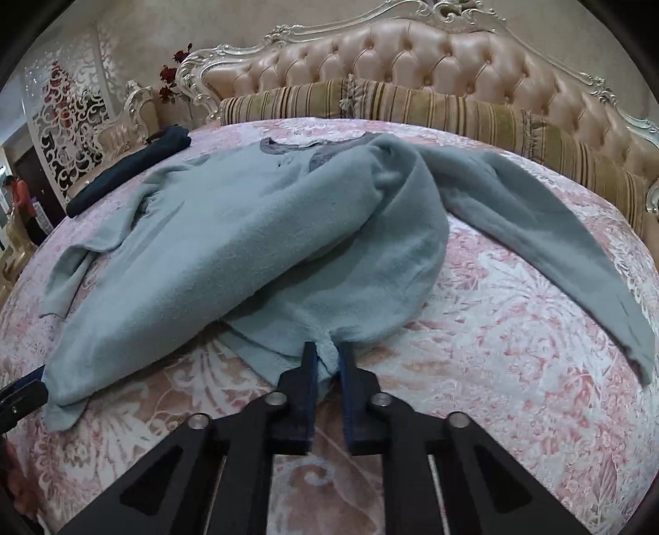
- estimated 3D distance, the surface at (403, 189) to the surface at (218, 166) (centimeters): 27.7
- the surface at (276, 350) or the surface at (218, 166) nearer camera: surface at (276, 350)
- depth to the surface at (403, 189) (centimeters): 14.1
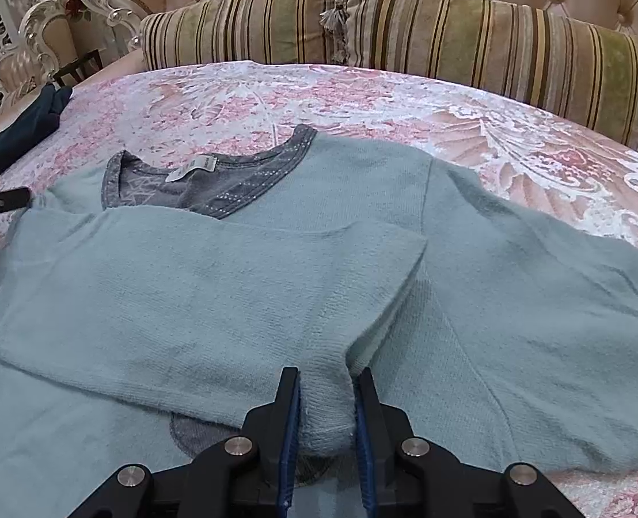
- estimated 3D distance, the surface at (478, 391) to the surface at (386, 316) (centimeters): 4.4
- the surface at (345, 233) or the surface at (159, 393) nearer camera: surface at (159, 393)
- depth to the surface at (478, 391) (centimeters): 11.0
